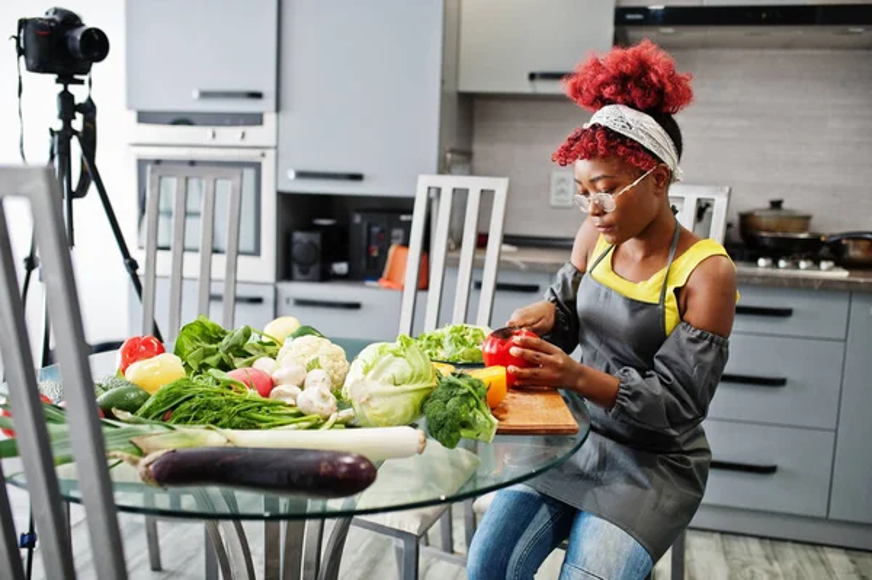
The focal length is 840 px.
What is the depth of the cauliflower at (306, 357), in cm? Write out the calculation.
Edges: (283, 344), (347, 373)
Actual span ≈ 11.5 cm
Span in pixels = √((347 - 283)² + (373 - 344)²) = 70 px
Depth = focal length × actual span / span in pixels = 840 × 11.5 / 70 = 138.0 cm
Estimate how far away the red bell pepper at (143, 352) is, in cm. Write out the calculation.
Edges: (118, 370), (164, 346)
Actual span ≈ 8.8 cm
Span in pixels = √((164 - 118)² + (370 - 346)²) = 52 px
Depth = focal length × actual span / span in pixels = 840 × 8.8 / 52 = 142.2 cm
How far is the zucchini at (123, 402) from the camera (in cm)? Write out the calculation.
Edges: (100, 408), (148, 392)
Actual span ≈ 7.2 cm
Span in pixels = √((148 - 100)² + (408 - 392)²) = 51 px
Depth = focal length × actual span / span in pixels = 840 × 7.2 / 51 = 118.6 cm
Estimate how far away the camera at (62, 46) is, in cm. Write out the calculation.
Edges: (17, 42), (109, 42)
Actual span ≈ 24.4 cm
Span in pixels = 109 - 17 = 92 px
Depth = focal length × actual span / span in pixels = 840 × 24.4 / 92 = 222.8 cm
